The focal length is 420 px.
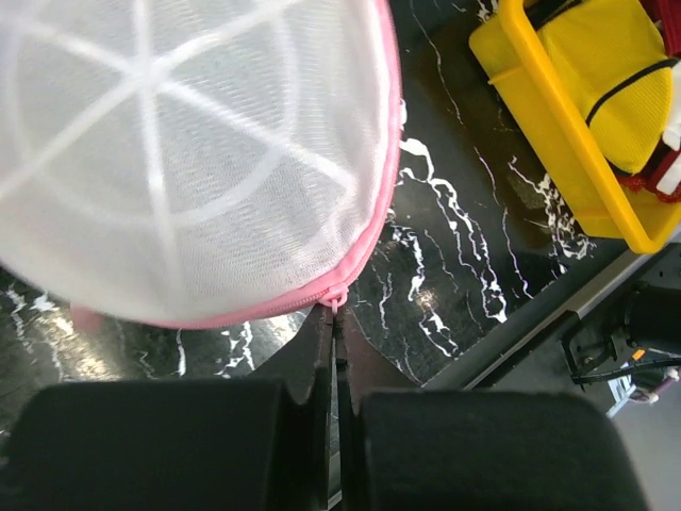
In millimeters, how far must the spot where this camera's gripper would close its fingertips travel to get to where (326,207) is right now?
38

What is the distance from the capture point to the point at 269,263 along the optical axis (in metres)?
0.13

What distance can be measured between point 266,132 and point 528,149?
0.30 metres

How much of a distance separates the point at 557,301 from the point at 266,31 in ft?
1.24

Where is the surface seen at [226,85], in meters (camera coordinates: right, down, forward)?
(-0.037, -0.056, 0.132)

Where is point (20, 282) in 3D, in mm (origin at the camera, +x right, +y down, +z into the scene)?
(-177, 13, 226)

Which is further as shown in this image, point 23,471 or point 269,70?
point 269,70

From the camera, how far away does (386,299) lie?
31.8 centimetres

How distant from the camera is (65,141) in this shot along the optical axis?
4.93 inches

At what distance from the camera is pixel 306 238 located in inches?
5.33

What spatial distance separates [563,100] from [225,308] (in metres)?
0.29

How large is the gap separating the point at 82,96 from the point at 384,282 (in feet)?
0.76

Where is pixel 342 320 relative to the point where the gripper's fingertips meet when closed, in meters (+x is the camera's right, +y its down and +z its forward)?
(0.002, -0.001, -0.026)

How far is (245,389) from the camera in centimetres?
3.4

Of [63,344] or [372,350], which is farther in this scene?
[63,344]

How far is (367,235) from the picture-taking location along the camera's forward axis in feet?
0.47

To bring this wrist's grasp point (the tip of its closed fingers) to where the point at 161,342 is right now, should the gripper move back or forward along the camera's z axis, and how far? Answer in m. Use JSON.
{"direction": "forward", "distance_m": 0.107}

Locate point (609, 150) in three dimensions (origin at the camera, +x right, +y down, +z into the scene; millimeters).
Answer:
(214, -87, 329)

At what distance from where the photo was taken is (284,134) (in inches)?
5.34

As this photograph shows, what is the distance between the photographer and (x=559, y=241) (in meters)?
0.39

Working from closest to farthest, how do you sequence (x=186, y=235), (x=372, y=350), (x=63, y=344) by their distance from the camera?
(x=372, y=350)
(x=186, y=235)
(x=63, y=344)

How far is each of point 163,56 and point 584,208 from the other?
1.189 feet

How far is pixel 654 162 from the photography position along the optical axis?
0.35 m

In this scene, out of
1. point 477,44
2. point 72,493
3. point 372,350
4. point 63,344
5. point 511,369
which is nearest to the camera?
point 72,493

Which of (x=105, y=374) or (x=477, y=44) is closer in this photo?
(x=105, y=374)

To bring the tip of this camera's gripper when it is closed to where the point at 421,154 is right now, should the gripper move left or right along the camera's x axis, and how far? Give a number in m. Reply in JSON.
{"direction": "right", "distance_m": 0.064}

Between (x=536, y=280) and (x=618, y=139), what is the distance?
0.13 metres
